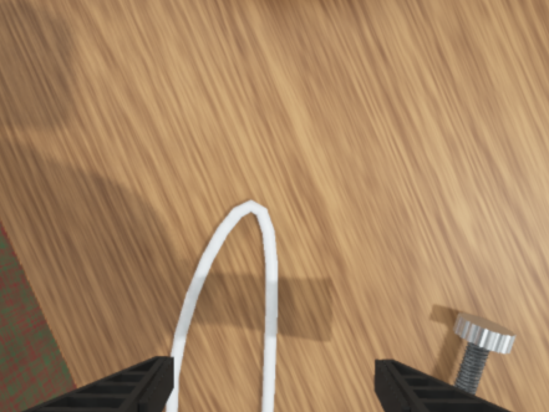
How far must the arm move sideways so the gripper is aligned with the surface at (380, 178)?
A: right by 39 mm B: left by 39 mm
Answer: A
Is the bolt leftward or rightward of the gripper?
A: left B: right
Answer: B
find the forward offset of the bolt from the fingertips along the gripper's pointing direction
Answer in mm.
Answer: 17 mm
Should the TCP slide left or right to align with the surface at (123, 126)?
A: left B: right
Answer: A
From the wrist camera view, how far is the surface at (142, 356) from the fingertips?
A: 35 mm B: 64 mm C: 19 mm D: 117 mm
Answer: B
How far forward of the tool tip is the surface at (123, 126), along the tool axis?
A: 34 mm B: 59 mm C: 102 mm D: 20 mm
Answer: A
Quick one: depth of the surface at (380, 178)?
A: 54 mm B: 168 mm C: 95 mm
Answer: B
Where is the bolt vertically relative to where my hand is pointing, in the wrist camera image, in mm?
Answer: up by 3 mm
